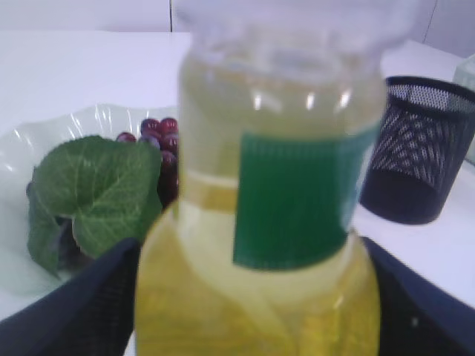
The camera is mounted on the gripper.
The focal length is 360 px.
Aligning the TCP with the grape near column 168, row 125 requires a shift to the left.
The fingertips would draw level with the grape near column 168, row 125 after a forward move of 18.1 centimetres.
